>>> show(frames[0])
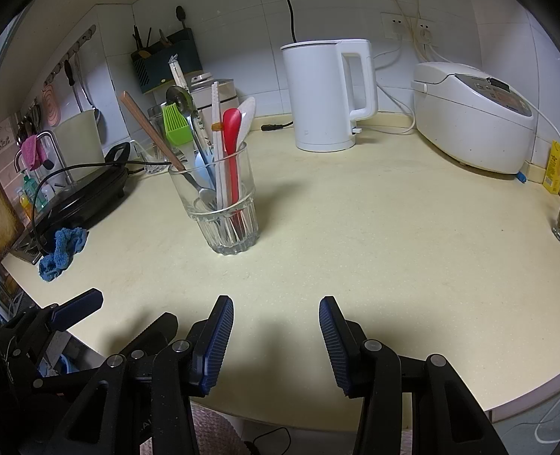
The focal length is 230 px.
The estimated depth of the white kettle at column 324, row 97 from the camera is 401 millimetres.
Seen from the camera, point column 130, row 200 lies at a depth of 460 millimetres.
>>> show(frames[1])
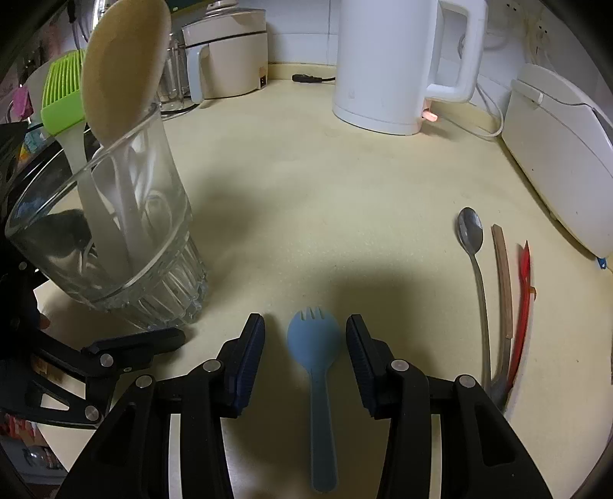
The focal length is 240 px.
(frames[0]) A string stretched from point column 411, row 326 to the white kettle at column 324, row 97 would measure 419 millimetres.
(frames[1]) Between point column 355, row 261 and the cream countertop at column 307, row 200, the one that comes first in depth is point column 355, row 261.
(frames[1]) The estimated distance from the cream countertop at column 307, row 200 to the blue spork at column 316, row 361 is 125 millimetres.
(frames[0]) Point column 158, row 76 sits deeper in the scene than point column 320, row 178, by 166 millimetres.
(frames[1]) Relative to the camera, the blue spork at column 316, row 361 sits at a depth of 114 millimetres.
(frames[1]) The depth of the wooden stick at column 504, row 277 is 140 millimetres.
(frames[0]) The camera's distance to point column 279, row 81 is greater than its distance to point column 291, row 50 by 243 millimetres.
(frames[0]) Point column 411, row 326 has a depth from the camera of 153 millimetres.
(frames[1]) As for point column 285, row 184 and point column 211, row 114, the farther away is point column 211, row 114.
